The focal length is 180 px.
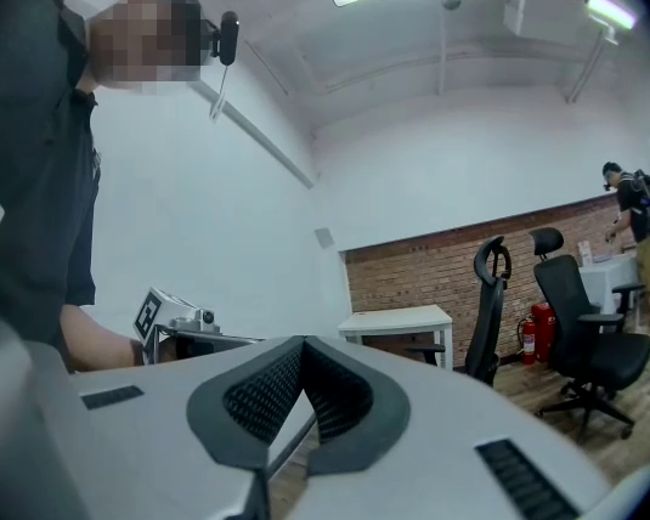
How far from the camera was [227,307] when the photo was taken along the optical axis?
0.799 metres

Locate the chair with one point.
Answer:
(487, 307)

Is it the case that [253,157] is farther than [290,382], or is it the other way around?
[253,157]

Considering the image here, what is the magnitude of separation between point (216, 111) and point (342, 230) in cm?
151.2

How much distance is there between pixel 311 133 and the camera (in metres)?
2.115

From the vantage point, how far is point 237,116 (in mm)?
913

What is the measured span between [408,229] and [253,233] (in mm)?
1437

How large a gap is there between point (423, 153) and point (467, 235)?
960 mm

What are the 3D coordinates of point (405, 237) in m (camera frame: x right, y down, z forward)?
(0.785, -0.213, 1.741)

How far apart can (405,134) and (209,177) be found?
6.808 feet

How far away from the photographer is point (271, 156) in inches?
51.04

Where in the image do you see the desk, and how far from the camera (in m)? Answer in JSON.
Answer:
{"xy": [395, 320], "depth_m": 1.385}

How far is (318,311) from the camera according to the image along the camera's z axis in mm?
1682

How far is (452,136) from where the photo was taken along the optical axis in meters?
1.603

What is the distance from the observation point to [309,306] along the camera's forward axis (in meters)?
1.529

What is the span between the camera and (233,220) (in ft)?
2.945

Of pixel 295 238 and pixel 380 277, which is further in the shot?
pixel 380 277

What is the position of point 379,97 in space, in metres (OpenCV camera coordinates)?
(0.707, -1.943, 1.755)

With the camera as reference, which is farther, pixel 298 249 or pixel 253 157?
pixel 298 249
